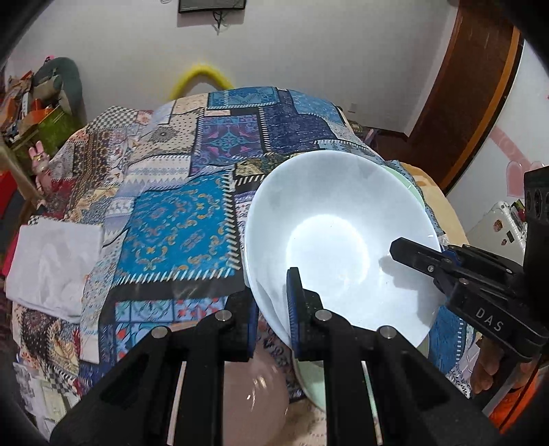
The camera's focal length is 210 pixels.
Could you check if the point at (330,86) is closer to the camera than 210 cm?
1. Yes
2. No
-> 1. Yes
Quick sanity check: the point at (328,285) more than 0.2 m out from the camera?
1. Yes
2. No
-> 2. No
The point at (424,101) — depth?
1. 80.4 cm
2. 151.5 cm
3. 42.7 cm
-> 2. 151.5 cm
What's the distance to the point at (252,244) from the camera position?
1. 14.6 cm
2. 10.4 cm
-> 2. 10.4 cm
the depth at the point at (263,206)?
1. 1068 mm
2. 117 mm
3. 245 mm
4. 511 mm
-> 2. 117 mm
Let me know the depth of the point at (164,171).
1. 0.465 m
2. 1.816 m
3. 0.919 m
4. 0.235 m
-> 1. 0.465 m
